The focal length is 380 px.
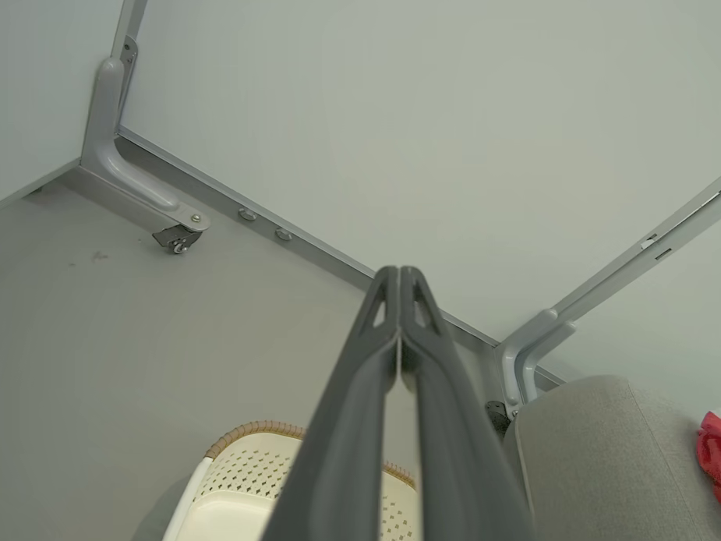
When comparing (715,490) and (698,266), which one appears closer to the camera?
(715,490)

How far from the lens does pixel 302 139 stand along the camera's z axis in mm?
648

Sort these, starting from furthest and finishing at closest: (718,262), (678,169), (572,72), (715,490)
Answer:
1. (718,262)
2. (678,169)
3. (572,72)
4. (715,490)

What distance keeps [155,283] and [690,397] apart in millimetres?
1281

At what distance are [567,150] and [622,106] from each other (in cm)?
10.0

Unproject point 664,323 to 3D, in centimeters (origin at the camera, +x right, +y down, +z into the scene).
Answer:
(68.6, 12.0, 80.6)

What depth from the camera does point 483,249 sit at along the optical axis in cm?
74.5

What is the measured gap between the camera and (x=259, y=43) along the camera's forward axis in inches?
22.14

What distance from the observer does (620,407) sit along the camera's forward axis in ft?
1.79

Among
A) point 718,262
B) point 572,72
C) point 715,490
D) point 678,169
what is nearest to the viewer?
point 715,490

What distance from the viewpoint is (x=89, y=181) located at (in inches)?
25.61

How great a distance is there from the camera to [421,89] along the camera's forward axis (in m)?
0.58

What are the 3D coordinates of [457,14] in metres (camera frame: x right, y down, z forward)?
(0.135, -0.359, 0.509)

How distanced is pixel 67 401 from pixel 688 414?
0.85 metres

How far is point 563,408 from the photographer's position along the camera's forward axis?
61.5 cm

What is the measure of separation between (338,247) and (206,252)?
24.4cm

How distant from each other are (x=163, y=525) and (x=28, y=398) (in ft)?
0.67

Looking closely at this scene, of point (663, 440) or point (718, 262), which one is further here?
point (718, 262)

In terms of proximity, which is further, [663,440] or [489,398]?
[489,398]

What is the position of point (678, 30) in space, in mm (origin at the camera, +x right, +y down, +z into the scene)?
(451, -341, 482)

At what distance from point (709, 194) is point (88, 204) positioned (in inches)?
41.85

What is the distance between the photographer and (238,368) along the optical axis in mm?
589

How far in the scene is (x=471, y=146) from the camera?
621mm
